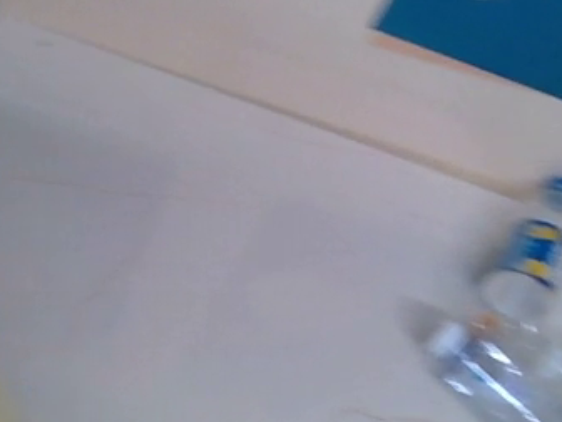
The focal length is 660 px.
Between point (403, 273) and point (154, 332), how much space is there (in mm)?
243

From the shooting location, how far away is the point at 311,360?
53.2 centimetres

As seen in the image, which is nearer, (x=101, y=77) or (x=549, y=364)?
(x=549, y=364)

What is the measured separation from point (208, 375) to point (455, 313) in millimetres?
245

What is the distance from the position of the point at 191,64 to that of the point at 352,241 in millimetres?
234

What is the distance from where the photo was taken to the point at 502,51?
59.9 cm

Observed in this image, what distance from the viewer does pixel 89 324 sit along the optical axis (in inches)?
19.02

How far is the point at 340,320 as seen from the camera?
56.3 cm

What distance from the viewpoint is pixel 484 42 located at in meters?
0.595

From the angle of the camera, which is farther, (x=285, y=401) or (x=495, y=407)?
(x=495, y=407)

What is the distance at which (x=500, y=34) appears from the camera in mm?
586

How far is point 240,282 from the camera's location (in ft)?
1.805

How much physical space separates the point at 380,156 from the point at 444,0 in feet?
0.581

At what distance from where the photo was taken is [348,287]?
586 mm

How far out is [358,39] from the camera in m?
0.607

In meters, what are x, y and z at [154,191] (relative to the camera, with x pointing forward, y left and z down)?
(0.573, 0.112, -0.017)

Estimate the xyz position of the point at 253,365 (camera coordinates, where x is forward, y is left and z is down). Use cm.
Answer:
(51.1, 2.2, 12.1)

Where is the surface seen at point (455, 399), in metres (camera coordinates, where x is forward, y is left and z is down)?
(0.557, -0.145, 0.157)

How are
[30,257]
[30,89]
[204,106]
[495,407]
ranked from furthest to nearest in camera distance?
[204,106] → [30,89] → [495,407] → [30,257]

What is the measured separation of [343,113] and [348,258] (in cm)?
15.9

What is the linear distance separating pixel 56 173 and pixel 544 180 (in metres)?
0.494

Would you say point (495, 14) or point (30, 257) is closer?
point (30, 257)

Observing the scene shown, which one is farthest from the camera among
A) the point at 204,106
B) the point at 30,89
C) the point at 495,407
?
the point at 204,106
